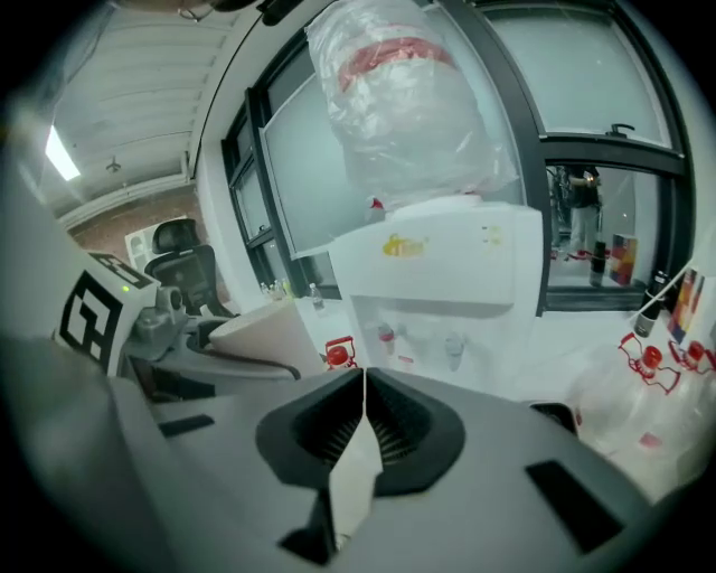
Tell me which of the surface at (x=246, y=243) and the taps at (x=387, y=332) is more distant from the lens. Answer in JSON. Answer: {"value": "surface at (x=246, y=243)"}
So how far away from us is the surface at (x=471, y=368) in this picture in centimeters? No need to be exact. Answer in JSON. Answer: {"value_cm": 24}
